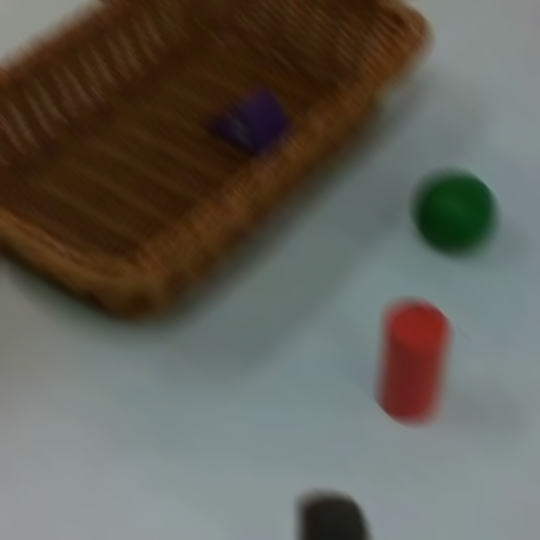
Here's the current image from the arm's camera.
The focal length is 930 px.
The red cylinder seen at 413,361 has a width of 2.8 cm.
